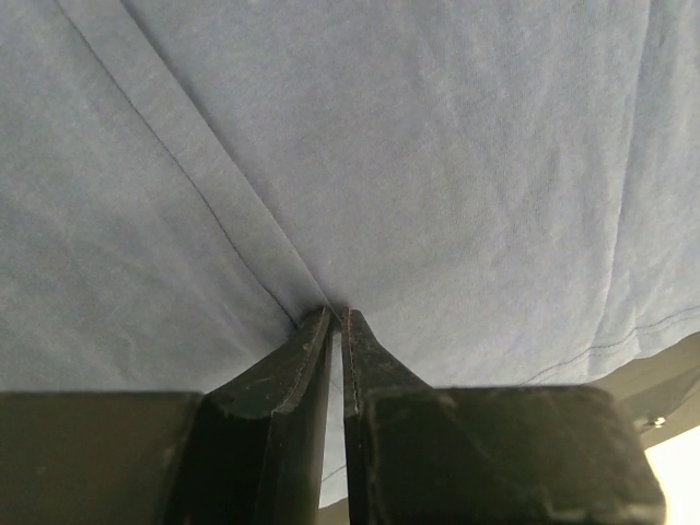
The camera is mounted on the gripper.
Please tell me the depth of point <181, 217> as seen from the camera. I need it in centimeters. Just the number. 11.7
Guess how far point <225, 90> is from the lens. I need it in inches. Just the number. 4.1
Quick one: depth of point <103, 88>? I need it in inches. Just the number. 3.8
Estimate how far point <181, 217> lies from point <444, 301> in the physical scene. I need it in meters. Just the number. 0.099
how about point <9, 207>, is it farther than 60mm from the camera yes
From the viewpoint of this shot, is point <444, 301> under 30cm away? yes
